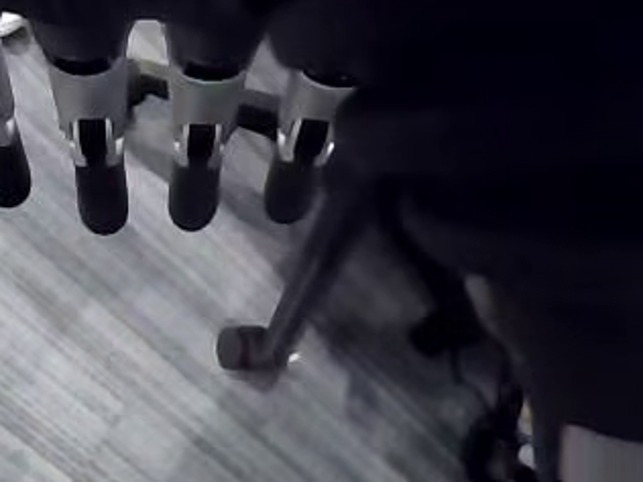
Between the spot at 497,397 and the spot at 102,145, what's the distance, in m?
0.903

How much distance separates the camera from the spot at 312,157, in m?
0.182

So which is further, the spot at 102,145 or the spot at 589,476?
spot at 102,145

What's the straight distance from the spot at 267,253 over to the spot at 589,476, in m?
0.698

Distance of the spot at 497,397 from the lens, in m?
0.956

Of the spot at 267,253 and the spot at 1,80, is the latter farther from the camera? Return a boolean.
False

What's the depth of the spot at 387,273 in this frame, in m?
0.886

